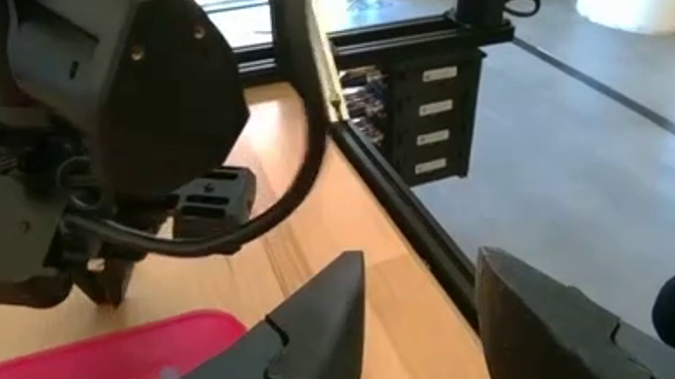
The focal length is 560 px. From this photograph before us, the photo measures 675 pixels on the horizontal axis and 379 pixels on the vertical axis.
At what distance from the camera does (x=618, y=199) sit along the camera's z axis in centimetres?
180.6

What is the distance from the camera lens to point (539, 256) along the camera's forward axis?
5.237 feet

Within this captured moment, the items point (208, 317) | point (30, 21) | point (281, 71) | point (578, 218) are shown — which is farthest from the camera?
point (578, 218)

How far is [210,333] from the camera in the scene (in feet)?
0.973

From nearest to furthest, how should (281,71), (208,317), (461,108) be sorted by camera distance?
(208,317) < (281,71) < (461,108)

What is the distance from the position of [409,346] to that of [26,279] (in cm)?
20.3

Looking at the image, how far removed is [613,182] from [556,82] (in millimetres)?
794

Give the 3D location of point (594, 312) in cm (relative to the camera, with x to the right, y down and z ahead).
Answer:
(3.5, 1.7, 7.5)

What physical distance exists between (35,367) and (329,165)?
273mm

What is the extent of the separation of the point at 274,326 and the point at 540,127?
2291 mm

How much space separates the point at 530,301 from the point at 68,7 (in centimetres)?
16.1

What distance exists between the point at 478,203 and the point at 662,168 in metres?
0.710

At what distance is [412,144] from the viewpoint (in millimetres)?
708

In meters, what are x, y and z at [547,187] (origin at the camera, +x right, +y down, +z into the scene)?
(0.710, -0.006, 1.870)

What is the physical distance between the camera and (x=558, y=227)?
5.579 feet

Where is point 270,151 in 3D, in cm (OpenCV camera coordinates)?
(-5.9, -3.4, 50.3)

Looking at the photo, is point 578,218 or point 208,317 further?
point 578,218

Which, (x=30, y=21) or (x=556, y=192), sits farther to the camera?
(x=556, y=192)

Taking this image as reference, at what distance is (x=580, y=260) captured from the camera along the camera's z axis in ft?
5.198

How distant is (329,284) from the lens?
88mm

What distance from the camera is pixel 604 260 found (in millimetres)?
1575

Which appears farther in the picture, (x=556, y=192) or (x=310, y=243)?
(x=556, y=192)

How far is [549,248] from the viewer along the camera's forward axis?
1.629 m
